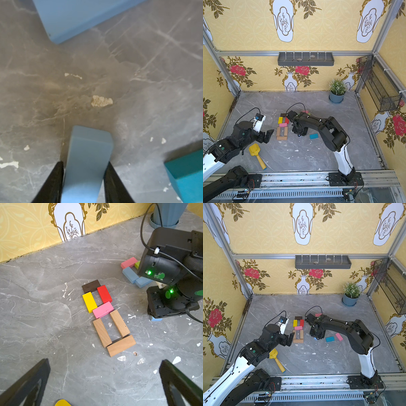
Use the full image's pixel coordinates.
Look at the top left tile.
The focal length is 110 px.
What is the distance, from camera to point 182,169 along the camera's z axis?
97 mm

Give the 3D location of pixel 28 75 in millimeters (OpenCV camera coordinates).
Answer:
(-50, -17, 71)

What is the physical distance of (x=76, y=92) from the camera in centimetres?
7.9

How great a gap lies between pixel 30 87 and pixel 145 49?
0.080m

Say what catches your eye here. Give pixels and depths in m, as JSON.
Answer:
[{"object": "light blue block", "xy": [87, 163], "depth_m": 0.077}]

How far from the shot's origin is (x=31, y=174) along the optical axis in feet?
0.304

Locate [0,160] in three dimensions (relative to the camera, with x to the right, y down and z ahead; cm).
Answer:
(-8.7, 4.8, 8.5)

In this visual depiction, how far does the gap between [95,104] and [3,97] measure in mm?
68

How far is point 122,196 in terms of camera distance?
64mm

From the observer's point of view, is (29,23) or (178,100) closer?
(29,23)

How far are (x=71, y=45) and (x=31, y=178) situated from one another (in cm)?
11.1

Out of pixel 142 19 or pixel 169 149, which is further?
pixel 169 149

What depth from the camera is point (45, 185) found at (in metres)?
0.062

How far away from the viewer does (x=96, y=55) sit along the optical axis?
0.075 meters

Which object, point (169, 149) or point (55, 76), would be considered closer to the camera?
point (55, 76)

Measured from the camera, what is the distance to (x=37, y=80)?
0.073 m

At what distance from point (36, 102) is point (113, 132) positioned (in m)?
0.062

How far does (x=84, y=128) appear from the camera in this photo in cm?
8.4
